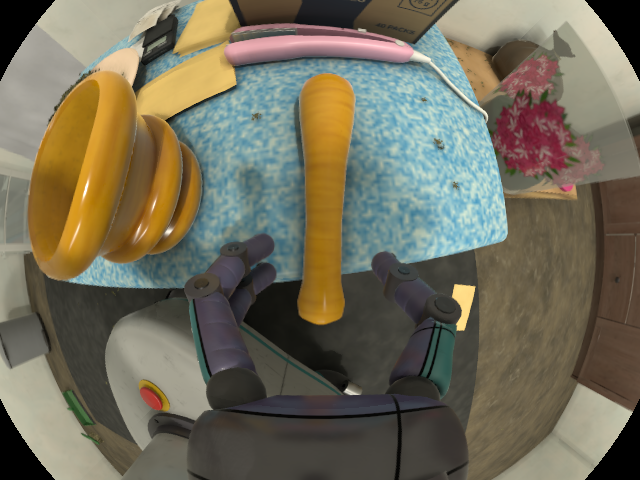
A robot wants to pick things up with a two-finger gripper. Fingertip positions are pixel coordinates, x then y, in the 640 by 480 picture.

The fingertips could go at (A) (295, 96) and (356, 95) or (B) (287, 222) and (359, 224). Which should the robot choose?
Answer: B

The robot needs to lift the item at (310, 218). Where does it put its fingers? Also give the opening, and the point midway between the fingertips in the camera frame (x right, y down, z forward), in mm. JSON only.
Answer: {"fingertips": [[288, 196], [359, 197]], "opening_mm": 45, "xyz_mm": [3, -27, 131]}

